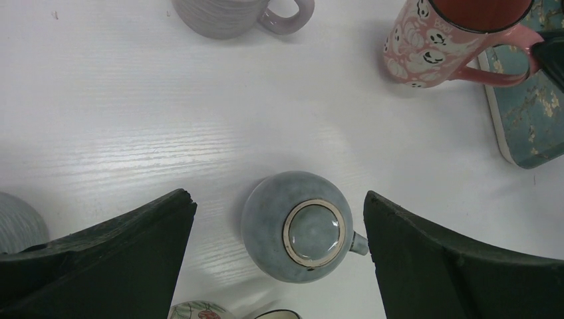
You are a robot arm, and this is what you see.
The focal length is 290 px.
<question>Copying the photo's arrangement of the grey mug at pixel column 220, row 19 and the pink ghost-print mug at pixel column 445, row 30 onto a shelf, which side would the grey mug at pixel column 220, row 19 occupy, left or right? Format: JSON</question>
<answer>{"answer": "left"}</answer>
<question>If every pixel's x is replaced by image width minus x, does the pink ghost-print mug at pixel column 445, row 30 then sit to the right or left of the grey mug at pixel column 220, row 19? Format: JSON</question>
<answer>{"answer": "left"}</answer>
